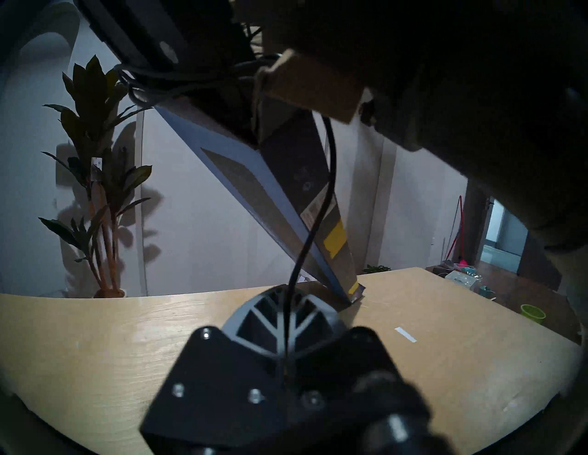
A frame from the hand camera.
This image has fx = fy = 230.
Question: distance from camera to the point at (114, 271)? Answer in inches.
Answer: That's 49.1 in.

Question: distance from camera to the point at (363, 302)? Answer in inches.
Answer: That's 18.8 in.

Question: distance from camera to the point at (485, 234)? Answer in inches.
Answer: That's 127.8 in.

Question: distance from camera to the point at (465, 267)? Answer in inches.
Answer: That's 104.8 in.

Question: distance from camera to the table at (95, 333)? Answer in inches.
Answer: That's 11.2 in.

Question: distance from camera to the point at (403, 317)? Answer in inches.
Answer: That's 16.9 in.

